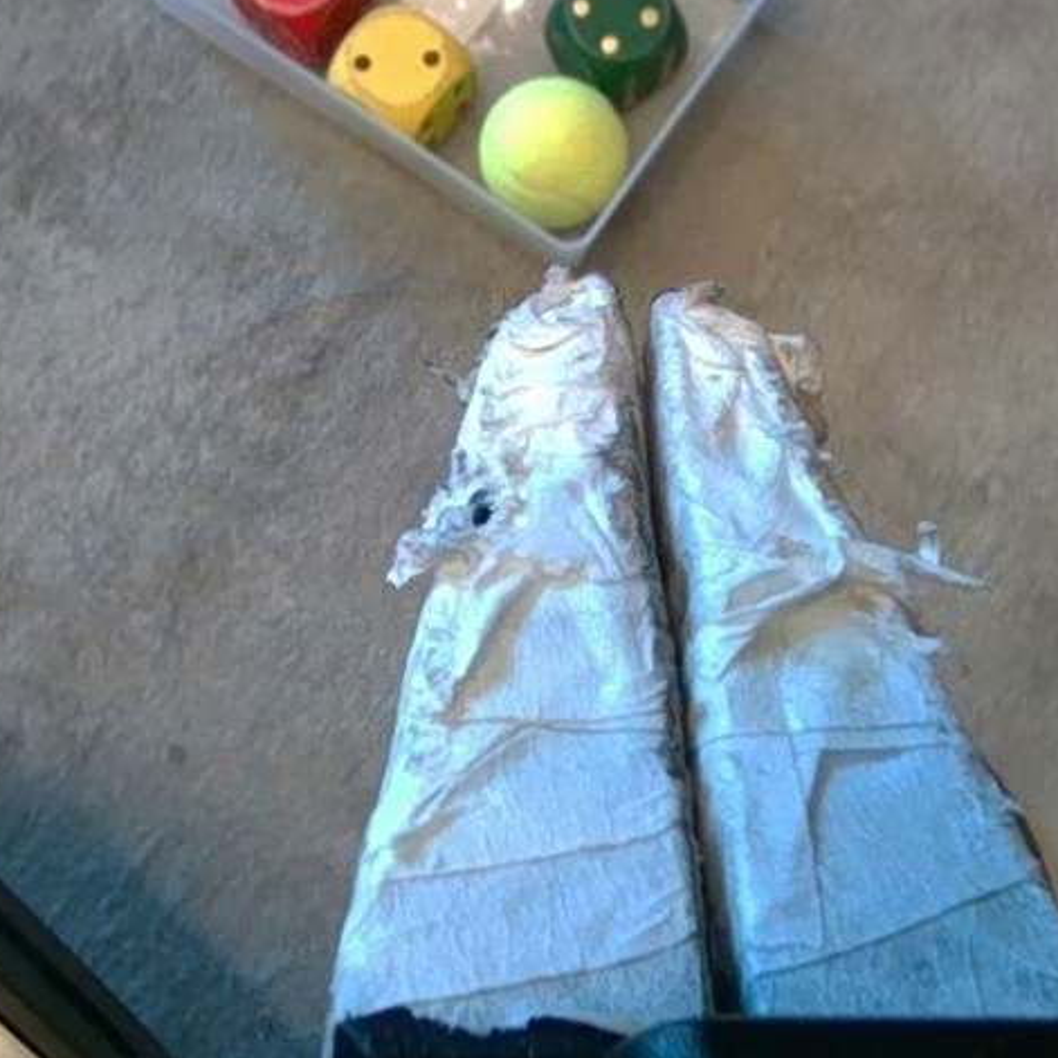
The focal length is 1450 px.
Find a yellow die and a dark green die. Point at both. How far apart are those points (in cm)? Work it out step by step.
Yellow die: pixel (400, 68), depth ≈ 63.7 cm
Dark green die: pixel (609, 23), depth ≈ 63.7 cm
Offset in the image plane ≈ 9.4 cm
Depth offset = 63.7 − 63.7 = 0.0 cm
Straight-line distance = √(offset in the image plane² + depth offset²) = √(9.4² + 0.0²) = 9.4 cm
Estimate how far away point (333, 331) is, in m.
0.674
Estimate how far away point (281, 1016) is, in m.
0.623
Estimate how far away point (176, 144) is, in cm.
69.1
